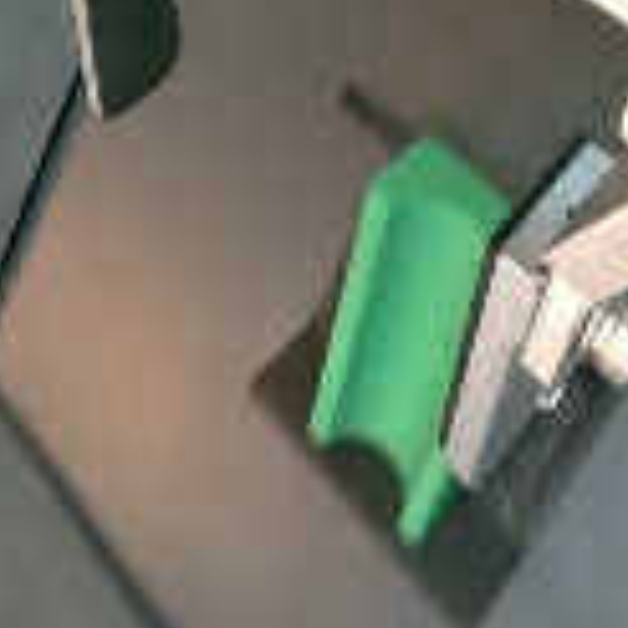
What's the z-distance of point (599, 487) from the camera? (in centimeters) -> 32.2 centimeters
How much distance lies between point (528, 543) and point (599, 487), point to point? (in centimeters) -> 3.2 centimeters
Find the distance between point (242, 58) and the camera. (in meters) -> 0.391 meters
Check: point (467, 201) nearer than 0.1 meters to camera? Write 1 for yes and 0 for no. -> 0
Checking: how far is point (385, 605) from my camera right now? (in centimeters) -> 35.6 centimeters
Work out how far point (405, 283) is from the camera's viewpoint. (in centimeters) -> 28.7 centimeters
